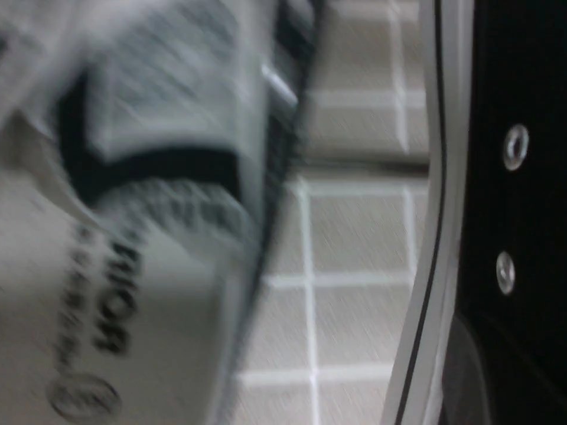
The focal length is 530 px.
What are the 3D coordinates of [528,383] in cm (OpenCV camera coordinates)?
(4.1, 2.9, 8.9)

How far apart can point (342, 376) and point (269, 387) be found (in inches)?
1.31

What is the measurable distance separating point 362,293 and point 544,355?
0.147m

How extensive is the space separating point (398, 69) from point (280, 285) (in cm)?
11.5

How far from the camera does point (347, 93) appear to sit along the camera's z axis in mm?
247

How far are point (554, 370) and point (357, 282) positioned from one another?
150 millimetres

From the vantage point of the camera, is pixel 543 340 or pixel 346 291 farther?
pixel 346 291

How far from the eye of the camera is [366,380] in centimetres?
23.8

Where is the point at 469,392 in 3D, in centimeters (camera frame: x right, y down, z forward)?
(3.4, 3.3, 9.8)

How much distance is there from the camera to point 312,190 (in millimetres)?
241

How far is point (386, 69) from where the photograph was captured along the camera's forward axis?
0.250 meters

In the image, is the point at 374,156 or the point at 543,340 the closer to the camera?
the point at 543,340

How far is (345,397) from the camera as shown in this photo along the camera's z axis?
0.776 feet

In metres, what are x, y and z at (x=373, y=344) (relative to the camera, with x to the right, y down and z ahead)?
(0.041, 0.060, 0.241)

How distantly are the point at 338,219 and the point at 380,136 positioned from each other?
4.4 centimetres

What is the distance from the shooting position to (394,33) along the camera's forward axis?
252mm

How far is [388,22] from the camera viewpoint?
9.93 inches

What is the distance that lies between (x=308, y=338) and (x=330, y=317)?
0.045ft

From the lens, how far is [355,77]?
248mm

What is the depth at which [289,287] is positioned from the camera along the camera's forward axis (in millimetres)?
238

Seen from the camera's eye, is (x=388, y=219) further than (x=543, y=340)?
Yes
